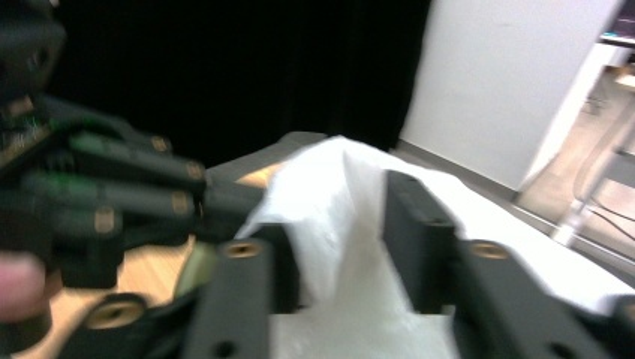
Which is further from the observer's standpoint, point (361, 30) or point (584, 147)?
point (584, 147)

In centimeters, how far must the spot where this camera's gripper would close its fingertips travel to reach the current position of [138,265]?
39.1

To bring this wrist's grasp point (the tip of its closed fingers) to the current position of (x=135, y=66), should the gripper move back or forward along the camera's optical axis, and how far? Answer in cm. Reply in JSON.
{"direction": "forward", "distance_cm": 95.2}

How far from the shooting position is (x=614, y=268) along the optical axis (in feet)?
4.535

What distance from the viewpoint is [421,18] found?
143.2cm

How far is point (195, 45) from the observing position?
3.832 ft

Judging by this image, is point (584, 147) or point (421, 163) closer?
point (421, 163)

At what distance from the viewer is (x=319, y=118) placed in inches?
69.50

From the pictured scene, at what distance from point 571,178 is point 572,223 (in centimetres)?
58.9

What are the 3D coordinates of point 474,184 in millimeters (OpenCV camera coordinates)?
(879, 32, 1816)

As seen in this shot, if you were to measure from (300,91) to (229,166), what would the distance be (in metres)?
0.513

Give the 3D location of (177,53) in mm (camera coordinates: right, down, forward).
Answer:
(-488, -442, 1135)

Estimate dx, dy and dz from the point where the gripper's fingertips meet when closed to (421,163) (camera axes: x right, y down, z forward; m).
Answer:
(0.625, -0.099, 1.858)

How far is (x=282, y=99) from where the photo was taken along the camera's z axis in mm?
1585

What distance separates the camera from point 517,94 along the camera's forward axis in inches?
61.22

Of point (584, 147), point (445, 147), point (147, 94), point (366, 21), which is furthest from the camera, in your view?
point (584, 147)

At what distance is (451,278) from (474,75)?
72.55 inches

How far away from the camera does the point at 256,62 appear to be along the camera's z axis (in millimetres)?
1385

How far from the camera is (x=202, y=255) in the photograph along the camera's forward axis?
18.7 centimetres

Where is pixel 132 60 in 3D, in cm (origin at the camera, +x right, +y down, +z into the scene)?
(-59.9, -38.6, 105.1)

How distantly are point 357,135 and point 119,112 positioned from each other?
109.4 centimetres

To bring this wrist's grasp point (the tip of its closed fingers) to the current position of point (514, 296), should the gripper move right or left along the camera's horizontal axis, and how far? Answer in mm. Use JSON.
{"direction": "right", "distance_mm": 26}

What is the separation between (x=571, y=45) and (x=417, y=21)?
64.6 cm

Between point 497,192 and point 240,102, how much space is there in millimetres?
1419

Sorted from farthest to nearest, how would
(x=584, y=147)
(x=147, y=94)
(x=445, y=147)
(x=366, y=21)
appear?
(x=584, y=147), (x=445, y=147), (x=366, y=21), (x=147, y=94)

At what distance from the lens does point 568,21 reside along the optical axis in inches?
52.65
